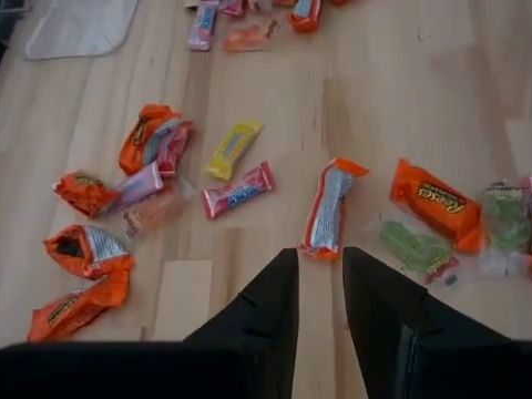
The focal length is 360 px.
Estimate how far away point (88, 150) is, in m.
0.350
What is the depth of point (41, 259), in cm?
31.5
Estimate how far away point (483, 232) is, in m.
0.246
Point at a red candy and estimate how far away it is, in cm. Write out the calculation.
Location: (173, 145)
Endpoints: (161, 174), (183, 122)
Size in the image = √((183 - 161)² + (174 - 122)²) = 56 px
Physical size ≈ 5.3 cm
Depth = focal length × physical size / size in the image = 360 × 5.3 / 56 = 34.1 cm
